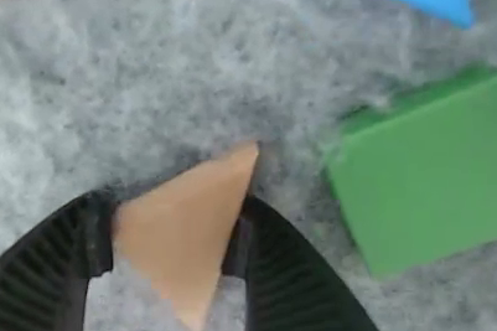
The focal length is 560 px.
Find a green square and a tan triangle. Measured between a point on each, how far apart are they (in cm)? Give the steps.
Green square: pixel (431, 175), depth ~ 10.5 cm
Tan triangle: pixel (175, 228), depth ~ 10.9 cm
Offset across the image ~ 4.9 cm
Depth offset = 10.9 - 10.5 = 0.4 cm
Total distance = sqrt(offset across the image**2 + depth offset**2) = sqrt(4.9**2 + 0.4**2) = 4.9 cm
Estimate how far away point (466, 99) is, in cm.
10.0
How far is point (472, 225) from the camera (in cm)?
10.9
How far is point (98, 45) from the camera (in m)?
0.103
